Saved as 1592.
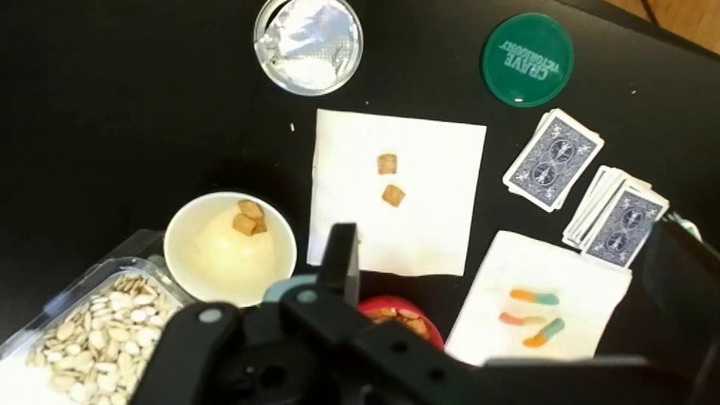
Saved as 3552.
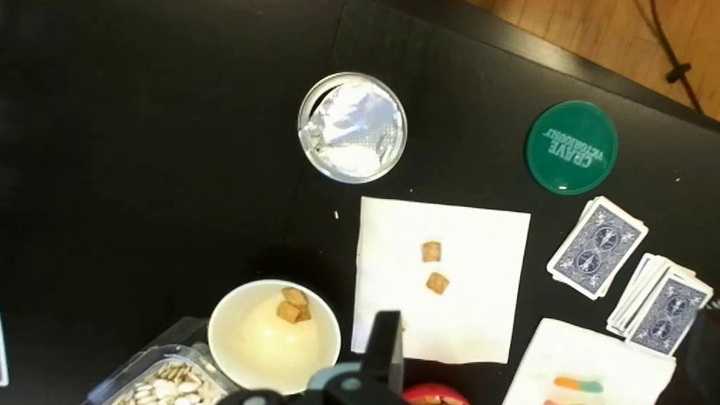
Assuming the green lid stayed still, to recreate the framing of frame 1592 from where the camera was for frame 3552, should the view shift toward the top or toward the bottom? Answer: toward the bottom
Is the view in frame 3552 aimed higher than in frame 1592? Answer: yes
